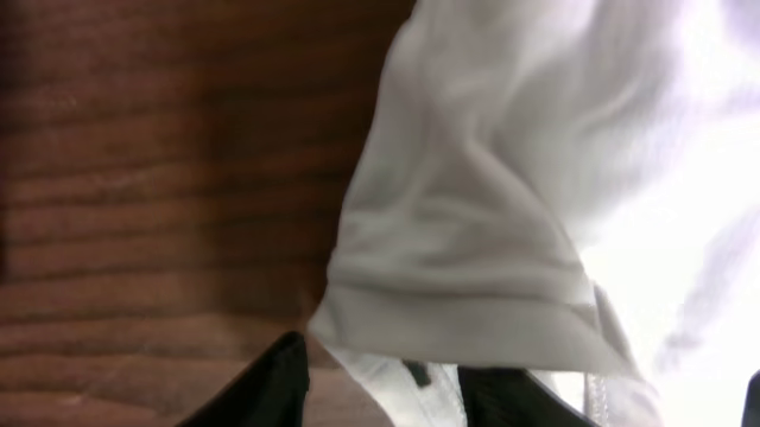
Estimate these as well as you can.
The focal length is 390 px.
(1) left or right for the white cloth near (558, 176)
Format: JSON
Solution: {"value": "right"}
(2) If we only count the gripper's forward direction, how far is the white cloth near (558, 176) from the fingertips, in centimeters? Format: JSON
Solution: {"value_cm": 0.9}
